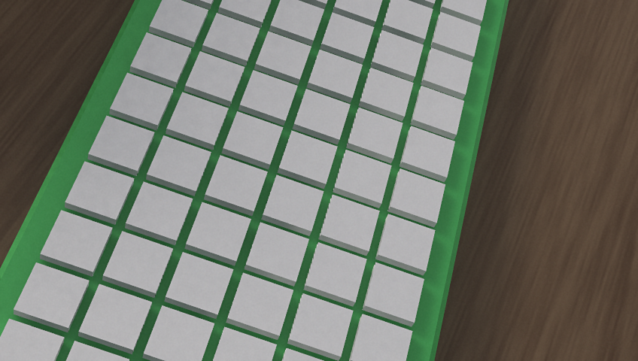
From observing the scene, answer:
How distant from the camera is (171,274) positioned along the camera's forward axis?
0.326 meters

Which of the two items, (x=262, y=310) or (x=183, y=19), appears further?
(x=183, y=19)

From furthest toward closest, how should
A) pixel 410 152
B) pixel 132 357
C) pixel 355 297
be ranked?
pixel 410 152, pixel 355 297, pixel 132 357

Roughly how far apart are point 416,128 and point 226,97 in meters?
0.065

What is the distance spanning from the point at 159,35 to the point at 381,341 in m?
0.131

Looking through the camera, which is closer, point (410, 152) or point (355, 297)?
point (355, 297)

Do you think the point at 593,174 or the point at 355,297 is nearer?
the point at 355,297

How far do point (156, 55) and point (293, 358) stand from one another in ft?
0.378

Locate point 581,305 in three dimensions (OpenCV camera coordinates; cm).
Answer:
(8.9, 4.2, 37.1)

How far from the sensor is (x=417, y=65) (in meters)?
0.391

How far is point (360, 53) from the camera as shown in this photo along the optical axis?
0.388m

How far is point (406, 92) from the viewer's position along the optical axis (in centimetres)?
38.3

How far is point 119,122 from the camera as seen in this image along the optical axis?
0.348 m

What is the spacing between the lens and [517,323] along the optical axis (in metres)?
0.362

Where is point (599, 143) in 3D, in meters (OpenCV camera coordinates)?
(0.106, -0.014, 0.414)

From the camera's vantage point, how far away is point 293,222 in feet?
1.124

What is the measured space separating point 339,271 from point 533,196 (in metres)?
0.092

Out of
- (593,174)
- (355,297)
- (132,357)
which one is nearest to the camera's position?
(132,357)

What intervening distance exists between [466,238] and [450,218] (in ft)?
0.058

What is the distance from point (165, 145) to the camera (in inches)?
13.67

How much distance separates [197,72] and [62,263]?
84mm

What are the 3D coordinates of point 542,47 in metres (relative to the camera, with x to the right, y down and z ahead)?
(0.089, -0.053, 0.435)

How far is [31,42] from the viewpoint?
1.241 ft
